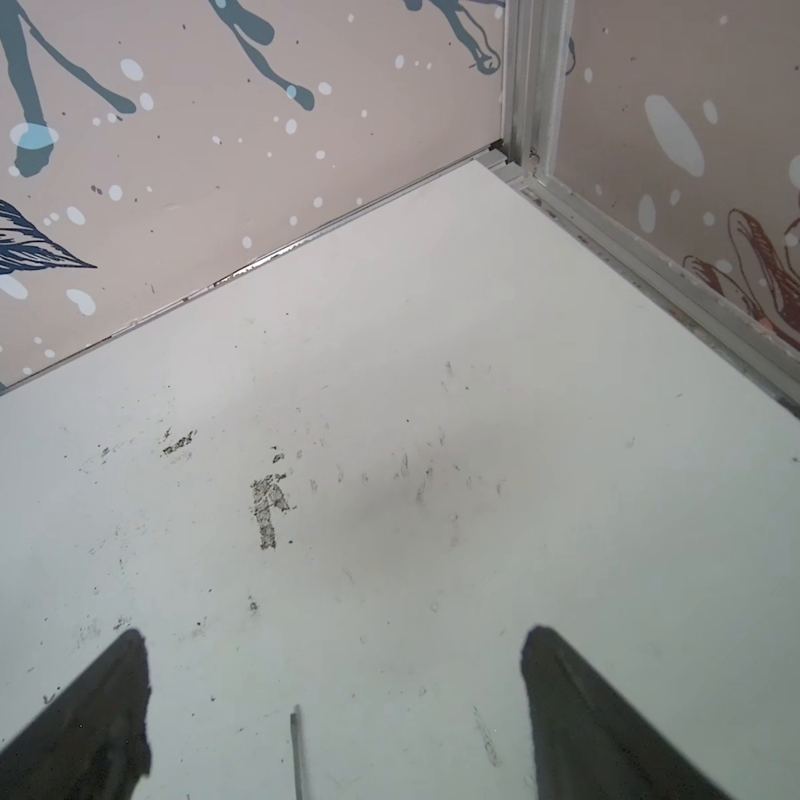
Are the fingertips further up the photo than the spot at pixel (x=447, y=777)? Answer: yes
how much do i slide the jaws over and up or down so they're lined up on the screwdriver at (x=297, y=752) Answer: 1.9 cm left, 15.2 cm down
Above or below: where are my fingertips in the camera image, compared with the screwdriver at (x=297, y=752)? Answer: above
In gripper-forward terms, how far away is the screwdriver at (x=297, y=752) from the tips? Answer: approximately 5.8 cm
